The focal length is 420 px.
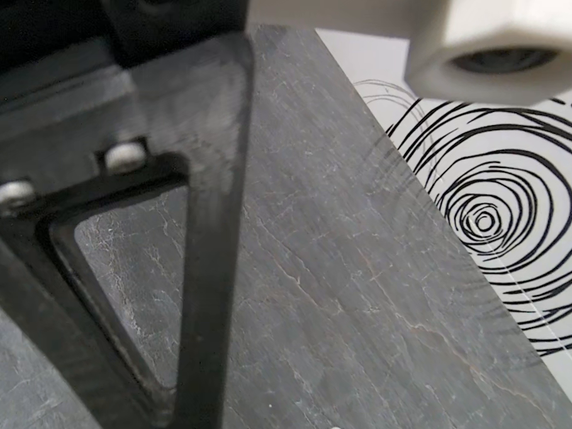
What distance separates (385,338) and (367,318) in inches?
0.81

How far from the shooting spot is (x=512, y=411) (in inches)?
16.68

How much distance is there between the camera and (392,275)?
438 mm

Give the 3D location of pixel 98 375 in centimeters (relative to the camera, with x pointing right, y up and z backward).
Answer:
(-3.6, -2.9, -7.5)

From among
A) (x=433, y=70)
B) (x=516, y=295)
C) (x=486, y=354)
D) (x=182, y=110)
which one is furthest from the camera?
(x=516, y=295)

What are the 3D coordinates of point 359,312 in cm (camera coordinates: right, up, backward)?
(5.7, -7.8, -38.1)

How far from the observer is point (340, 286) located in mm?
387

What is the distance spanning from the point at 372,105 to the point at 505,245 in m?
0.241

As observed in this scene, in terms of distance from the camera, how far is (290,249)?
37.6 cm

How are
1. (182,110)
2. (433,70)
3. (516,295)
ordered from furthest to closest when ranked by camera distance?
(516,295) > (433,70) > (182,110)

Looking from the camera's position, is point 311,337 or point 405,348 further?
point 405,348

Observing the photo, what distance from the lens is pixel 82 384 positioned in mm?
74

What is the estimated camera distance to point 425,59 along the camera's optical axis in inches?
3.38

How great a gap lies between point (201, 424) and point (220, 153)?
5.0cm

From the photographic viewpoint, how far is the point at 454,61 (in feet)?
0.278

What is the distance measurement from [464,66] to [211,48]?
46mm

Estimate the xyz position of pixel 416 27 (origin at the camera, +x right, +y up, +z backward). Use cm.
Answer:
(2.2, 3.1, -8.8)

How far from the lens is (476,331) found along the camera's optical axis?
1.520 feet

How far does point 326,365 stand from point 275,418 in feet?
0.213

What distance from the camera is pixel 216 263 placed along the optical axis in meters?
0.075

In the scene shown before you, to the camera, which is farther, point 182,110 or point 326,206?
point 326,206
